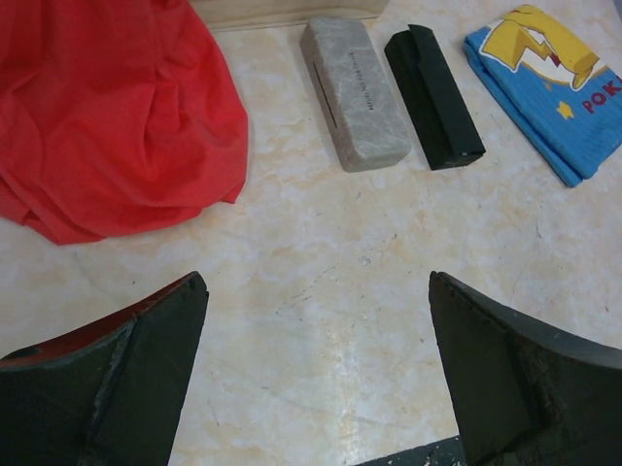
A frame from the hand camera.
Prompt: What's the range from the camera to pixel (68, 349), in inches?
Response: The camera is 3.0in from pixel (68, 349).

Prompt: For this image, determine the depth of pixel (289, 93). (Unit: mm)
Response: 382mm, roughly.

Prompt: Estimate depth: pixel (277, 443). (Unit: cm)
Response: The camera is 28.6cm from pixel (277, 443).

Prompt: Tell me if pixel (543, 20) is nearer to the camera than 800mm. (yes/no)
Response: yes

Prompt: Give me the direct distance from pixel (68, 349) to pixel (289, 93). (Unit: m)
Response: About 0.349m.

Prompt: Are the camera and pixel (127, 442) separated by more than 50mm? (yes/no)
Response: yes

